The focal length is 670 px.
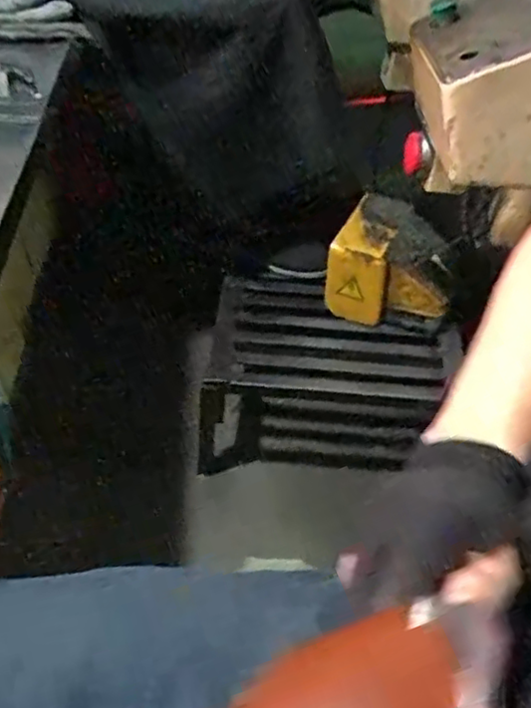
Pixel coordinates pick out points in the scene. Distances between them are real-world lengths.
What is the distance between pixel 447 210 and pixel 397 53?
1.025 ft

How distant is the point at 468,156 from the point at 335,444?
0.66 metres

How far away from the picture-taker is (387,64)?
53.10 inches

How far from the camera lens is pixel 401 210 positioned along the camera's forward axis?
51.46 inches

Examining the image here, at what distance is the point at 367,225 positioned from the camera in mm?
1251

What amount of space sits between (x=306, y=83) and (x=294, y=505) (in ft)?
2.94

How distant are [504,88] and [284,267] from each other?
627mm

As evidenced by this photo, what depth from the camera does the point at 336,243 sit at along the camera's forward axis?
121.1 cm

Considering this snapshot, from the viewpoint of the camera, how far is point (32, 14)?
0.94m

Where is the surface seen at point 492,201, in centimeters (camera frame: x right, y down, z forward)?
(43.5, -29.2, 131.2)

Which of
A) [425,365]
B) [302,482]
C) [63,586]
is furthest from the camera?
[302,482]

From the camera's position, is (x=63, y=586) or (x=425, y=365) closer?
(x=63, y=586)

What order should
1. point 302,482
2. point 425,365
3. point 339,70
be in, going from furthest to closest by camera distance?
1. point 339,70
2. point 302,482
3. point 425,365

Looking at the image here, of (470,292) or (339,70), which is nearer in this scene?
(470,292)

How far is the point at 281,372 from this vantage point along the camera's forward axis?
3.908ft

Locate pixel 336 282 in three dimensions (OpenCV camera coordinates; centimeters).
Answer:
(12.9, -13.0, 123.2)

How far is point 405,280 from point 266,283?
27.0cm

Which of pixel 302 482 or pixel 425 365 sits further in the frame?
pixel 302 482

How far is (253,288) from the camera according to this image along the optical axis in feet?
4.28

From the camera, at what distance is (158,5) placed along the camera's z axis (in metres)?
1.11

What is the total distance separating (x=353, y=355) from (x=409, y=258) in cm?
21.1

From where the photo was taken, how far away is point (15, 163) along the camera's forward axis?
0.86 m

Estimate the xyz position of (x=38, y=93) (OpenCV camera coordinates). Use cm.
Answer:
(-29.2, -33.5, 86.1)
